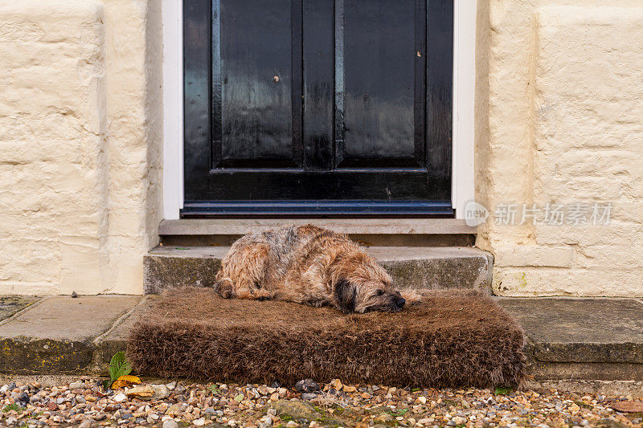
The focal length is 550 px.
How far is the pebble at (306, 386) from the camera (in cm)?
285.5
